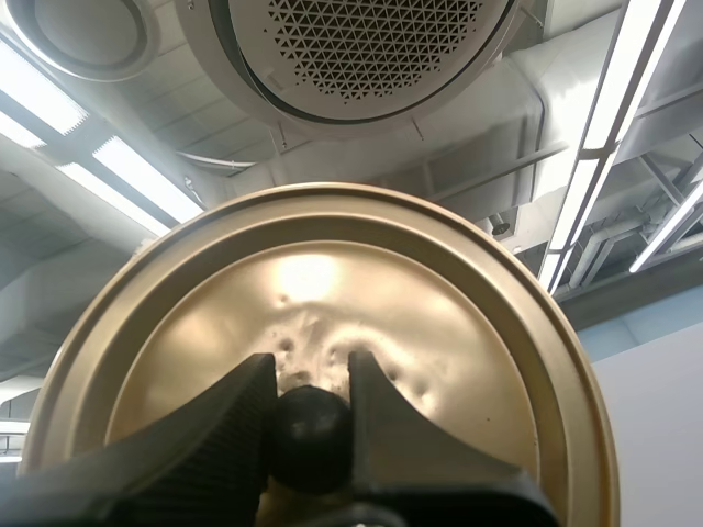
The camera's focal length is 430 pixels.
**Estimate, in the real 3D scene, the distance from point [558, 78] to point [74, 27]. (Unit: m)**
1.85 m

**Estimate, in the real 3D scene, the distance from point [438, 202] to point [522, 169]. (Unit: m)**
0.47 m

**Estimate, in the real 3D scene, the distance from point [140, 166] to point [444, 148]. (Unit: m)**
1.28 m

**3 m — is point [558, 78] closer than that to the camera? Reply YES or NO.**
YES

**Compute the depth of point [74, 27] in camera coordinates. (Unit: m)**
1.08 m

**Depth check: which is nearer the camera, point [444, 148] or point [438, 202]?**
point [444, 148]

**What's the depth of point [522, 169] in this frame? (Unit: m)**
2.24 m

